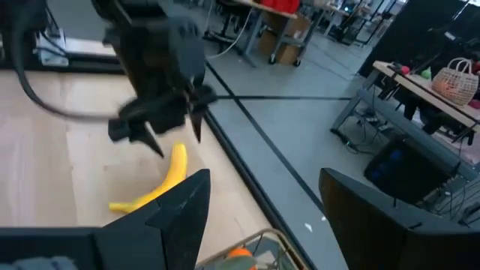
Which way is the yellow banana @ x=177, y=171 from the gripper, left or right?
The lateral correction needed for the yellow banana @ x=177, y=171 is to the left.
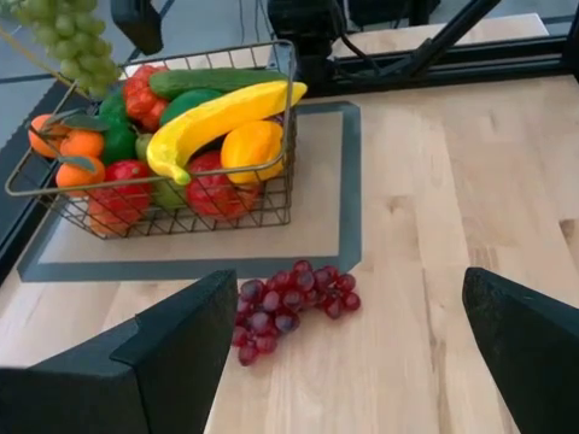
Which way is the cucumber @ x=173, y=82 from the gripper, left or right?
The lateral correction needed for the cucumber @ x=173, y=82 is to the left.
